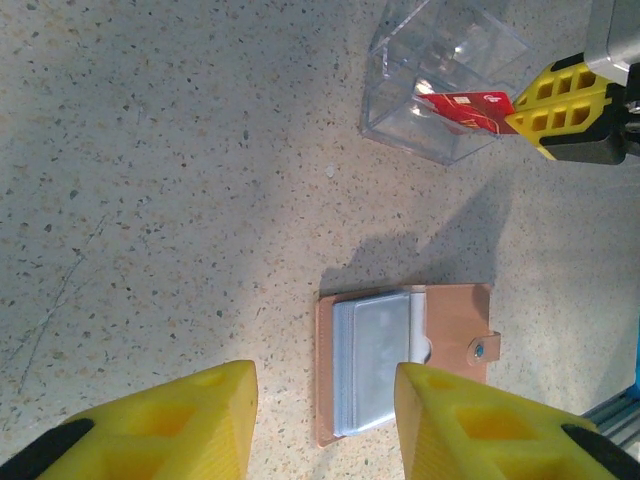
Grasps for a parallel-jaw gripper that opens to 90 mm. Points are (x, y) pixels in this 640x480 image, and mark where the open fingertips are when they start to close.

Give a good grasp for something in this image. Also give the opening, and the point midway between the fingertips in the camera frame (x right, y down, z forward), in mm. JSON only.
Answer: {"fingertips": [[407, 369], [408, 271]], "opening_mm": 80, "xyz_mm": [70, 65, 310]}

